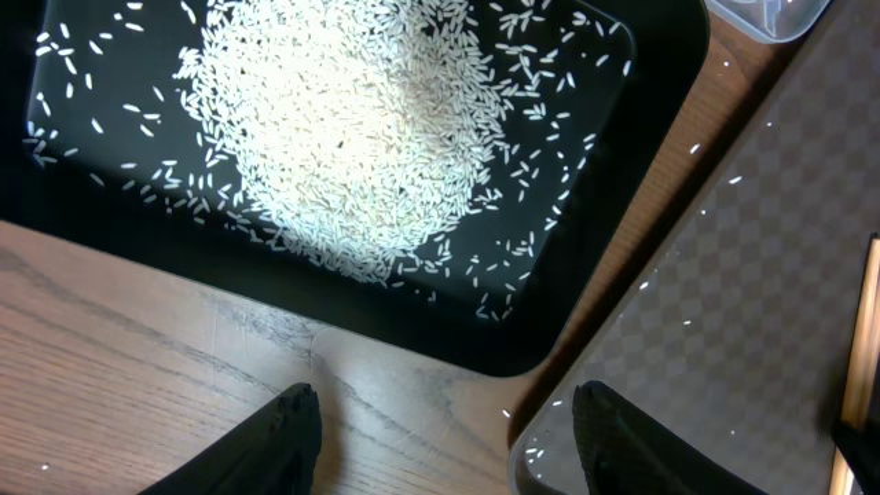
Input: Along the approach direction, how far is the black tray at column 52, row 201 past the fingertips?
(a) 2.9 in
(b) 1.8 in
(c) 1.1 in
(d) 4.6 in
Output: d
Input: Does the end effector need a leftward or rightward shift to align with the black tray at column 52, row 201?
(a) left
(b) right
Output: a
